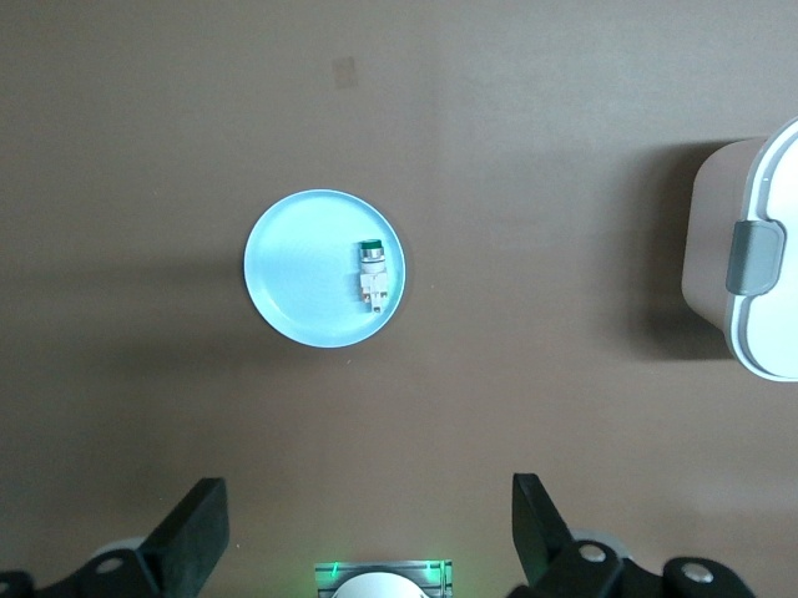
Input: Say whether the arm needs to shift left or right to align with the light blue plate at pixel (303, 246).
Output: left
Input: In the camera on the hand, the light blue plate at pixel (303, 246) is how much up or down from the gripper center line? Use cm. Positive means down.
Output: -9.4
